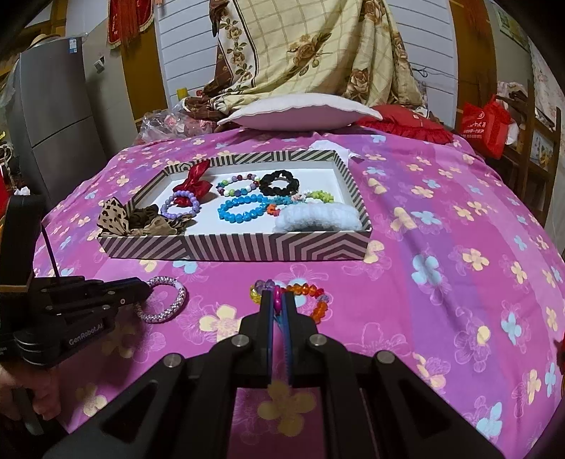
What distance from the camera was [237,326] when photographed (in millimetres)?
159

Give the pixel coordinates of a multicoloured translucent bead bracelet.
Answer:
(313, 292)

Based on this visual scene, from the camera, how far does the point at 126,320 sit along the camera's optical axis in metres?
0.16

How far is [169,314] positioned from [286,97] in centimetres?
58.9

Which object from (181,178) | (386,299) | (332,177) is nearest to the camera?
(386,299)

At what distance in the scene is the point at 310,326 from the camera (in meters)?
0.09

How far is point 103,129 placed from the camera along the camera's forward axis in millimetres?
1204

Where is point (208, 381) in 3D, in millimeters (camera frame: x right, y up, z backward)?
(-23, -47, -53)

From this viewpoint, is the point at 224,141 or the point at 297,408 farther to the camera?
the point at 224,141

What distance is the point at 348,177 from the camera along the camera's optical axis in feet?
0.93

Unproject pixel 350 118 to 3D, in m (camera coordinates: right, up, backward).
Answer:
(0.185, 0.300, -0.512)

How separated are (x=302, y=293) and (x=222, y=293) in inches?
2.83

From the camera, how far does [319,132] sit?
0.58m

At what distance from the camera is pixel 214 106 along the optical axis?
2.820 ft

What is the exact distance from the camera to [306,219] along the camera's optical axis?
0.19 metres

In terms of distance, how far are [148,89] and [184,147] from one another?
0.95 m

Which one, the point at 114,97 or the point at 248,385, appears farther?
the point at 114,97

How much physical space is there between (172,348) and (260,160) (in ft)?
1.07
